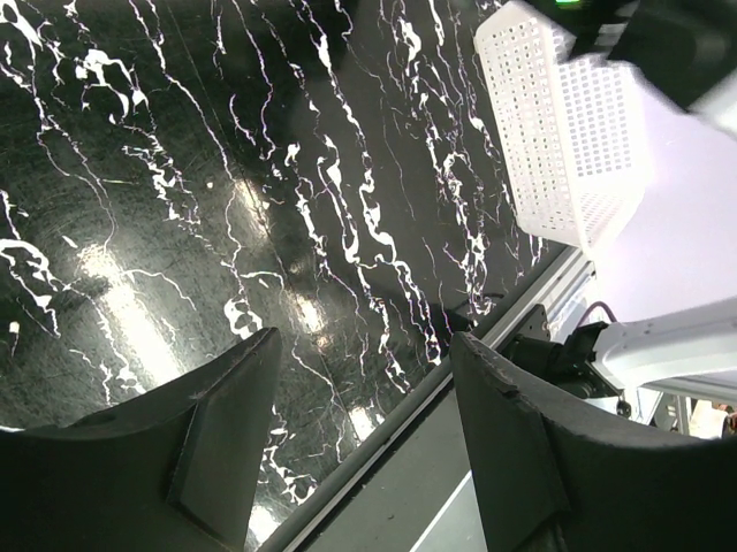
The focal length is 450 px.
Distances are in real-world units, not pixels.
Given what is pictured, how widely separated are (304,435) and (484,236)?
0.339 metres

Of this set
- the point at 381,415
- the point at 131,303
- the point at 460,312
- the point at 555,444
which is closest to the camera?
the point at 555,444

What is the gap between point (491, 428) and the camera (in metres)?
0.104

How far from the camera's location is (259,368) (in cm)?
12.3

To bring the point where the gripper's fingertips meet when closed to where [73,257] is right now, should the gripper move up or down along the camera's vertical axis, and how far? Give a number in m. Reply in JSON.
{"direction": "up", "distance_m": 0.034}

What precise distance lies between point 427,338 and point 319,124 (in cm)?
26.3

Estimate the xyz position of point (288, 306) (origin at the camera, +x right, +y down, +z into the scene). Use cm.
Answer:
(-7.1, 2.3, 39.1)

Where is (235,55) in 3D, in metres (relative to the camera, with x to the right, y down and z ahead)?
(-0.106, -0.176, 0.349)

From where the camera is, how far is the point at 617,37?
0.275 meters

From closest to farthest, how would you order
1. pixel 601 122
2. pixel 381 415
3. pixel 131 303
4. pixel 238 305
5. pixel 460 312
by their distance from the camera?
pixel 131 303 < pixel 238 305 < pixel 381 415 < pixel 460 312 < pixel 601 122

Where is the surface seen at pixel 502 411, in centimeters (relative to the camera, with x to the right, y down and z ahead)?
(2.8, 2.8, 9.5)

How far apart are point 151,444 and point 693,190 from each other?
816 millimetres

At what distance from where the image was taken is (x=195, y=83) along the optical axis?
329mm

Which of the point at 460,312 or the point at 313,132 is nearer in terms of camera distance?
the point at 313,132

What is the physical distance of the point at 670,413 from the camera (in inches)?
48.81

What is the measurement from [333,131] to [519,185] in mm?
301

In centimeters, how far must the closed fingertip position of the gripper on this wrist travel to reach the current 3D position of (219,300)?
23.1

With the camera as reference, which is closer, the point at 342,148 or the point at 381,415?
the point at 342,148

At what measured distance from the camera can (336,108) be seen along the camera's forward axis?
0.417 m

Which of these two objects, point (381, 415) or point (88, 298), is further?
point (381, 415)

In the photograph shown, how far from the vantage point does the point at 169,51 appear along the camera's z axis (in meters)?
0.316

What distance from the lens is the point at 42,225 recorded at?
271mm

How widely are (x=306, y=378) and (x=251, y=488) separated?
29.4cm

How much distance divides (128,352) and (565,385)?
18.63 inches

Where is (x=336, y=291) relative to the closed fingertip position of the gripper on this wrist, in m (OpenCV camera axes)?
(-0.030, -0.009, 0.277)

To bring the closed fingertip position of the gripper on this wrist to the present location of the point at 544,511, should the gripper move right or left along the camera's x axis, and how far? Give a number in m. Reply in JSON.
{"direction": "right", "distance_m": 0.030}

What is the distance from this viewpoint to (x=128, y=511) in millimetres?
60
